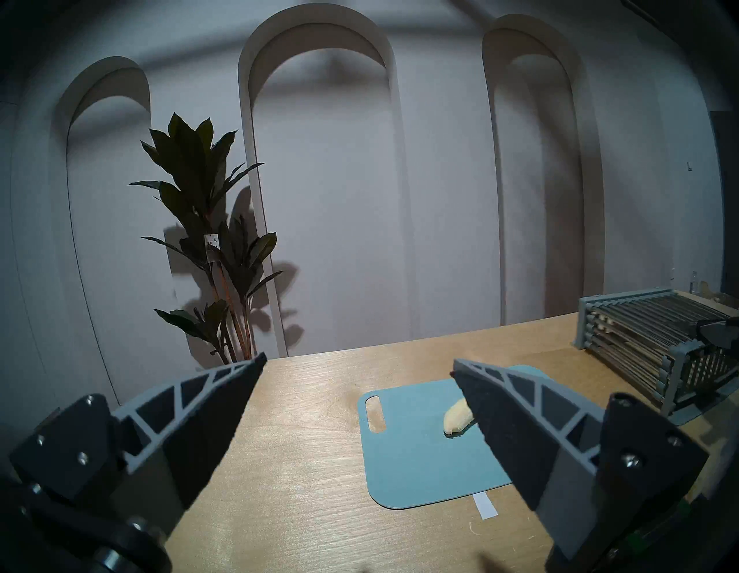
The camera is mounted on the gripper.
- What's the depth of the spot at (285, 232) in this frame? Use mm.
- 1611 millimetres
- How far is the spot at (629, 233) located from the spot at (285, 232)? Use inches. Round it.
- 90 inches
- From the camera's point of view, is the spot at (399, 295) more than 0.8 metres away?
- yes
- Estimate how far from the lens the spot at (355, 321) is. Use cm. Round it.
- 176 centimetres
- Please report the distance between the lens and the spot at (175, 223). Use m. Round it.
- 1.35 metres
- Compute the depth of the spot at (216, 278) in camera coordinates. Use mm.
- 1349 millimetres
